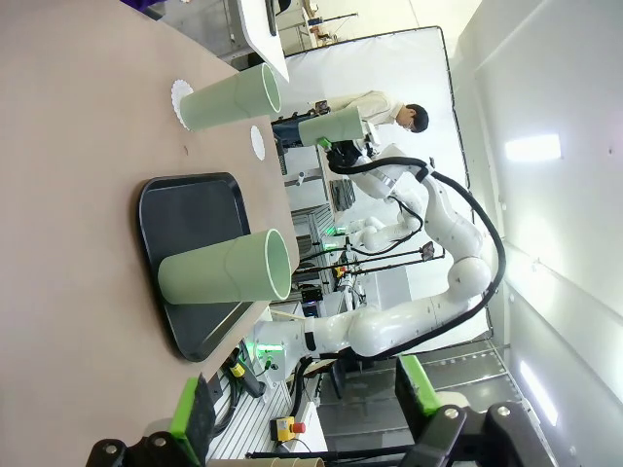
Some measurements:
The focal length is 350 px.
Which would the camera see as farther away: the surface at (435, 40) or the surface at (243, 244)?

surface at (435, 40)

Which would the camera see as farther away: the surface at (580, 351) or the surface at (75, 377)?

surface at (580, 351)

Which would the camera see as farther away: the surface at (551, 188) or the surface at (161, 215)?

surface at (551, 188)

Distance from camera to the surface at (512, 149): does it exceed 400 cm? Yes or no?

no

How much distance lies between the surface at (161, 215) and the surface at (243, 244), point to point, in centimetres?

14

